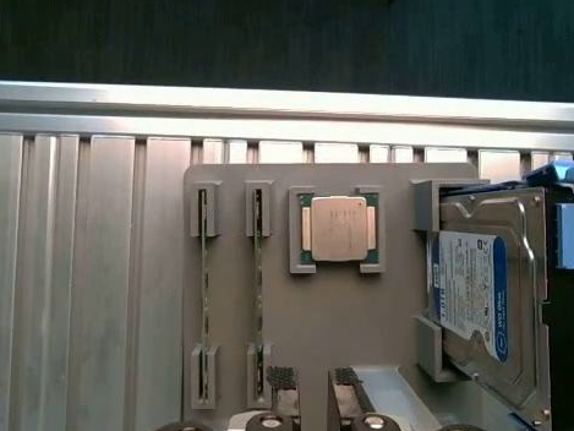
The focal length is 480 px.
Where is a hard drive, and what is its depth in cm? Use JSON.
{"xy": [515, 312], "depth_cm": 21.2}
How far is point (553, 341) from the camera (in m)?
0.190
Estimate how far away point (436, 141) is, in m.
0.352
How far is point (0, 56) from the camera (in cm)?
116.7
